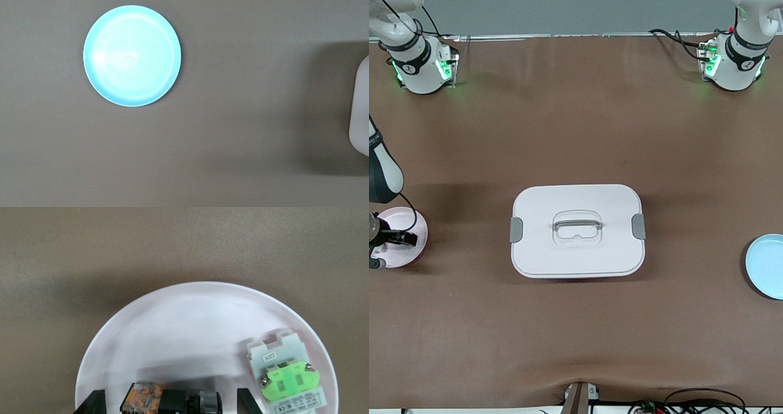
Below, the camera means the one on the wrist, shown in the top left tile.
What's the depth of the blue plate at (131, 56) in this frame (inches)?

22.2 in.

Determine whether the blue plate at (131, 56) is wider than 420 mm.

No.

